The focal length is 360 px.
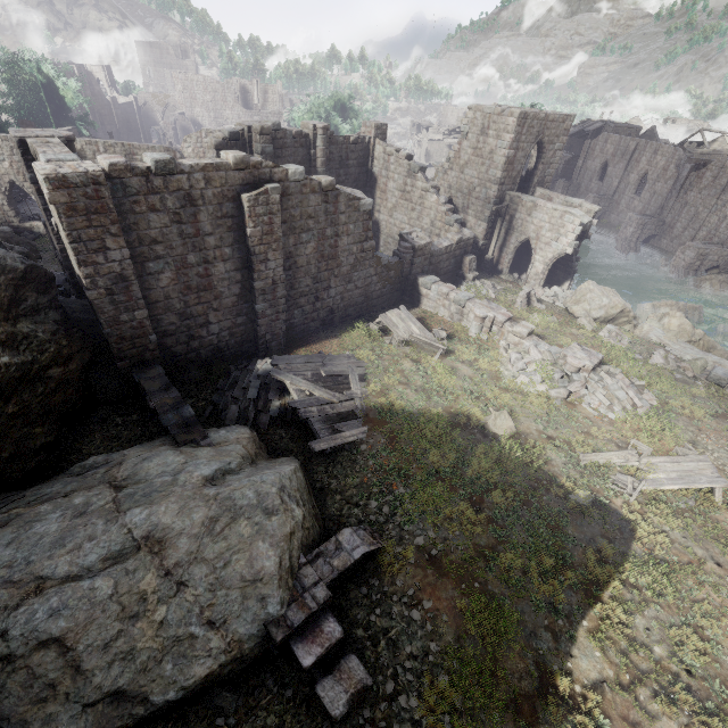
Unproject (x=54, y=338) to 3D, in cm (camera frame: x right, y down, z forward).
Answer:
(-900, -74, 1057)

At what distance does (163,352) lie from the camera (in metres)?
13.3

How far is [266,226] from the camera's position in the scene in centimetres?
1293

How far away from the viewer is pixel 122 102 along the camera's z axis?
6756 cm

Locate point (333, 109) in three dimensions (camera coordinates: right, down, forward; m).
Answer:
(-6.43, -54.26, 77.69)

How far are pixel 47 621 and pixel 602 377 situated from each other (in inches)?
708

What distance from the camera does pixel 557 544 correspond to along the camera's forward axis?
937 cm

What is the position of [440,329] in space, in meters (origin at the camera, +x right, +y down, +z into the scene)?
(3.63, -1.64, 17.19)

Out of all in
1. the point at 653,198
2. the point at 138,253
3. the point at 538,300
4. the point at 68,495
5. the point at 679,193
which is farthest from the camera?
the point at 653,198

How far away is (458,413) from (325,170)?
1901 cm

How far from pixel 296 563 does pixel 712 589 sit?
385 inches

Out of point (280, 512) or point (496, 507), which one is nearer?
point (280, 512)

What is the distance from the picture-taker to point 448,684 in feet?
22.2

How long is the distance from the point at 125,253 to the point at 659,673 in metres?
16.1

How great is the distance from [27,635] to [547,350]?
1760cm

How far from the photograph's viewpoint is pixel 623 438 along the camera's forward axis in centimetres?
1267

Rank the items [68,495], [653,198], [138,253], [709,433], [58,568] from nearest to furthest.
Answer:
[58,568], [68,495], [138,253], [709,433], [653,198]

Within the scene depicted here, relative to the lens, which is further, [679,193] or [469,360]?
[679,193]

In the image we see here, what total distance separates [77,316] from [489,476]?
13675mm

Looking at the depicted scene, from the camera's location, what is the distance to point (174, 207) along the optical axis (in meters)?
11.0

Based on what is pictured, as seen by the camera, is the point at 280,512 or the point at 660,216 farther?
the point at 660,216

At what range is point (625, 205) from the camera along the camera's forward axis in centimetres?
4809

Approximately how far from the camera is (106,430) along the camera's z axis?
11898mm
